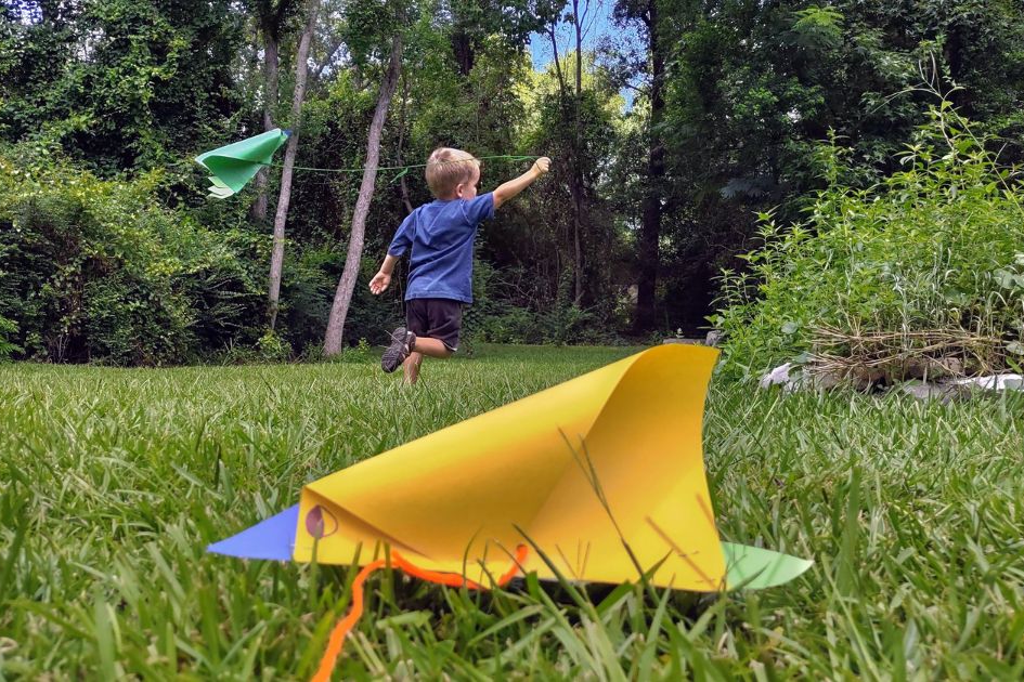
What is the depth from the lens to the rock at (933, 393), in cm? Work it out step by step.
Opposite edges: (897, 388), (969, 395)
Physical span across the view ~ 29.1 cm
Span in pixels = sqrt((969 - 897)**2 + (395 - 388)**2) = 72 px
Focal length ~ 730 px
Distance = focal length * physical span / span in pixels = 730 * 29.1 / 72 = 295.0 cm
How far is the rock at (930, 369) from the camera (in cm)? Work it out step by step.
Opposite edges: (887, 371), (964, 370)
Physical span across the view ~ 31.9 cm
Span in pixels = sqrt((964 - 887)**2 + (371 - 370)**2) = 77 px
Distance = focal length * physical span / span in pixels = 730 * 31.9 / 77 = 302.4 cm
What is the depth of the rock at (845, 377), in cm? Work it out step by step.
Opposite edges: (809, 378), (885, 378)
Physical span across the view ~ 33.3 cm
Span in pixels = 885 - 809 = 76 px
Distance = focal length * physical span / span in pixels = 730 * 33.3 / 76 = 319.9 cm
